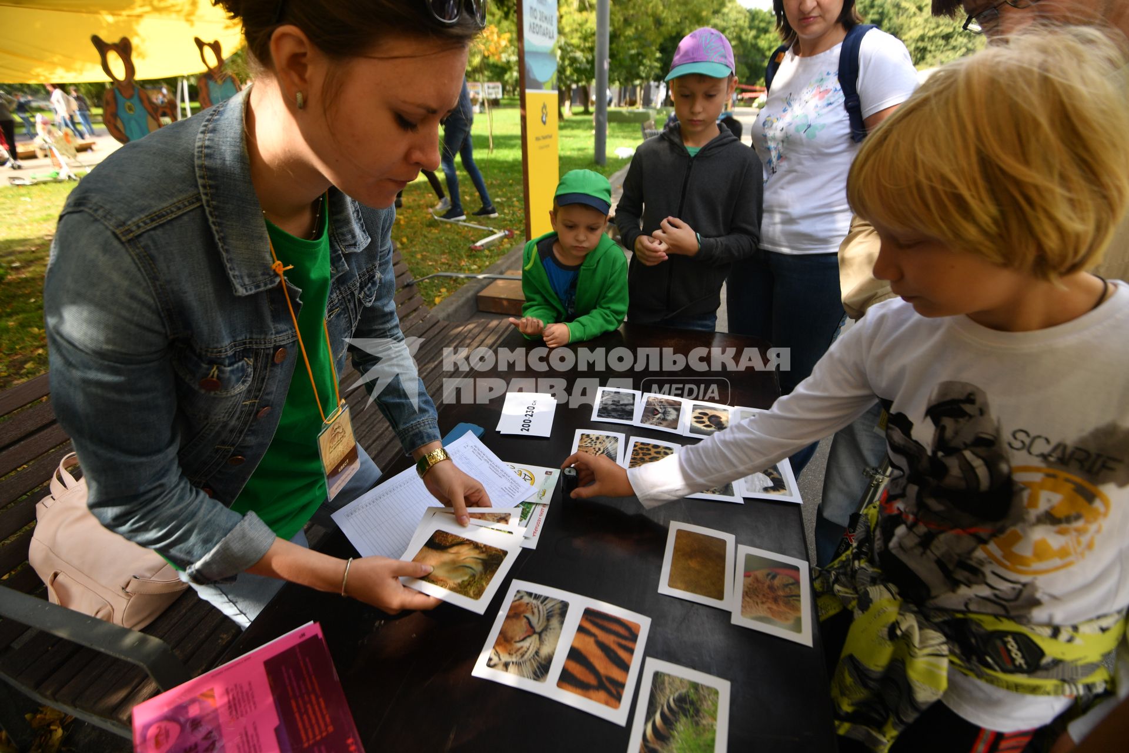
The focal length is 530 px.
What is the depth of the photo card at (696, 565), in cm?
112.3
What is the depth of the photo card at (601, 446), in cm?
152.6
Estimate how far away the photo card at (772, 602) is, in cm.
104.9
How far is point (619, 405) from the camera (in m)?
1.703
